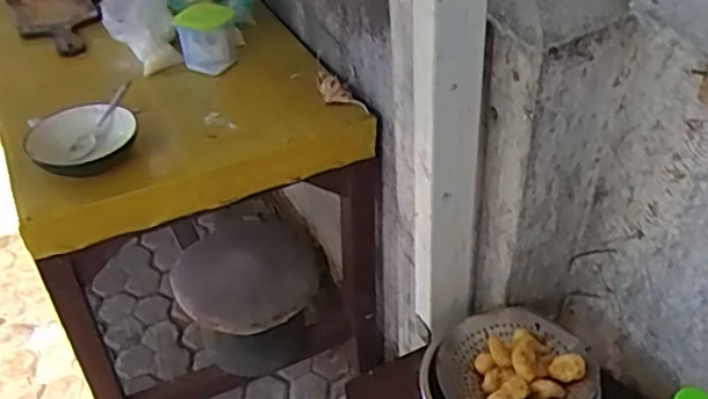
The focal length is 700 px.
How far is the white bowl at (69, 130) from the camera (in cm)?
114.5
